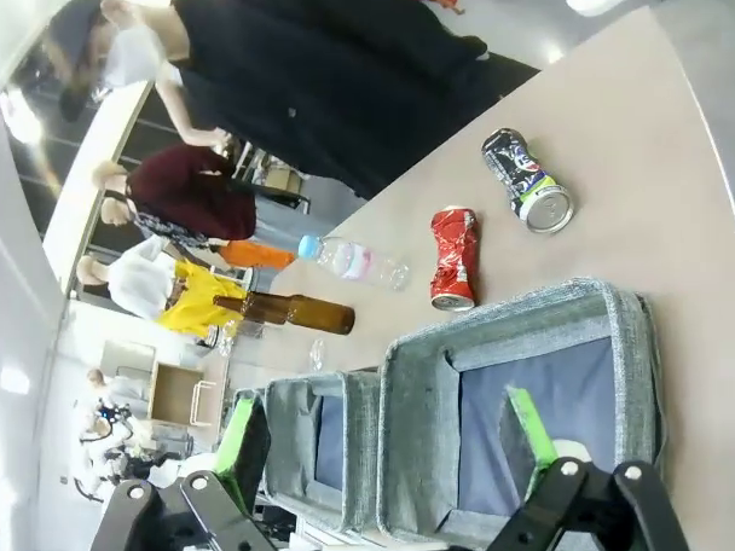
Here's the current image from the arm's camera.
Kindly provide the distance between the point at column 22, row 284 and the point at column 158, row 387. -> Measured in 3D, the distance from the point at column 22, row 284 to the point at column 158, row 387 is 83.8 inches.
Is the point at column 397, row 528 nearer to the point the photo was taken from than the point at column 81, row 231? Return a boolean. -> true
Say the depth of the point at column 304, row 488. -> In this image, the depth of the point at column 304, row 488 is roughly 29.1 inches.
Tell me the depth offset from the point at column 158, row 387 to the point at column 22, row 284. -> The distance from the camera to the point at column 22, row 284 exceeds that to the point at column 158, row 387 by 28.6 inches.
